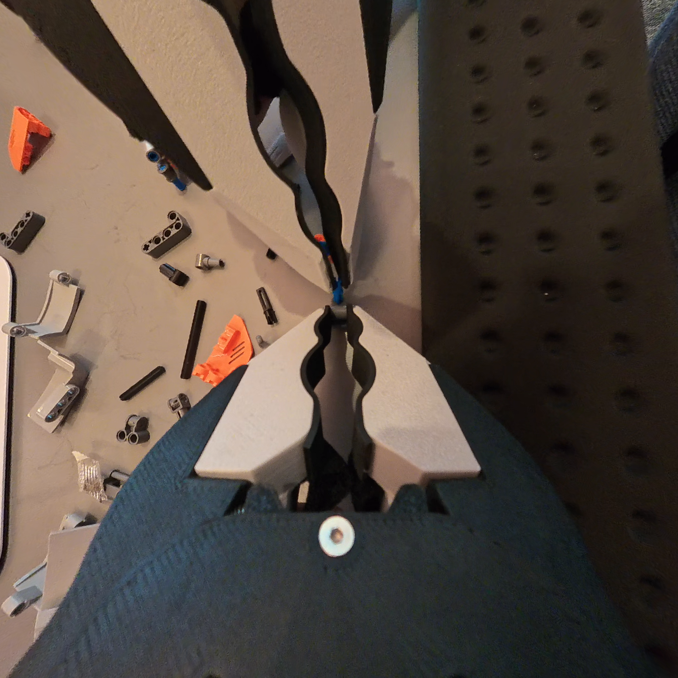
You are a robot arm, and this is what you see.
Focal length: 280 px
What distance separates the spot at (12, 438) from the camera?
Approx. 185 mm
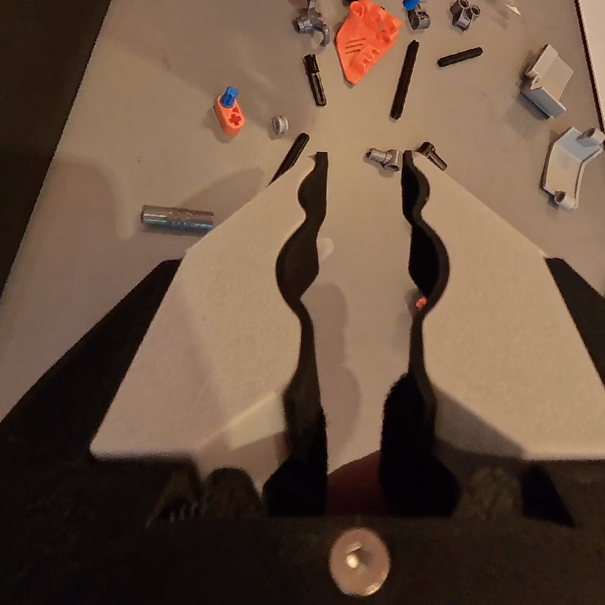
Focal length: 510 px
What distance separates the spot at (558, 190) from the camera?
Approx. 255 mm
